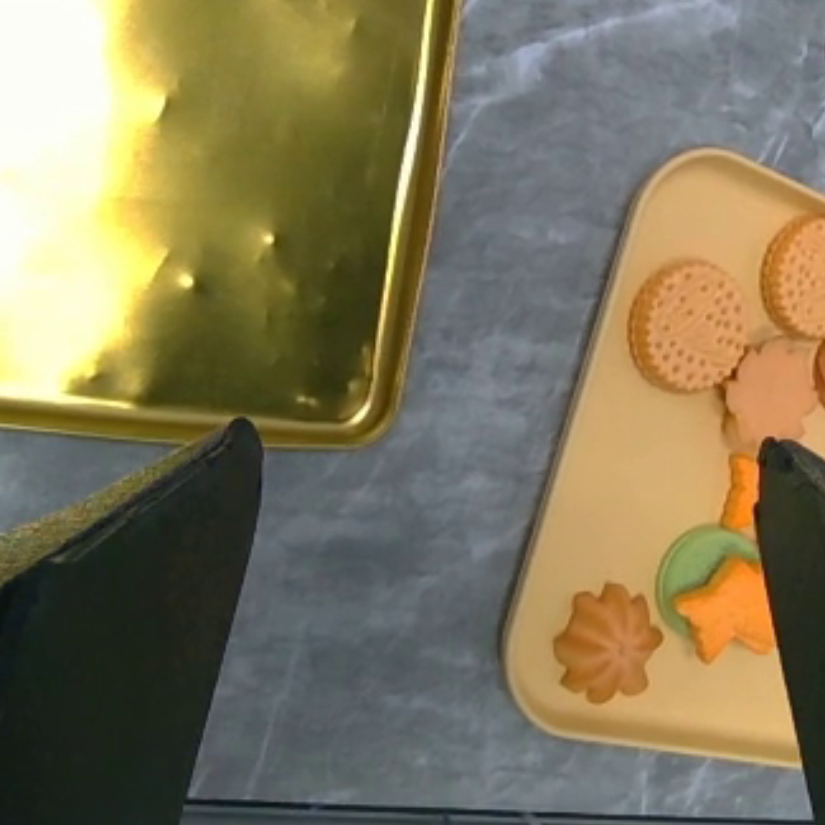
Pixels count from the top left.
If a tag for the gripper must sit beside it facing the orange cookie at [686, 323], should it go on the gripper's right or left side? right
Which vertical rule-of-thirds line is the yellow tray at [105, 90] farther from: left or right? right
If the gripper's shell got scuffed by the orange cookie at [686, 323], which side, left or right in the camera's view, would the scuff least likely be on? left
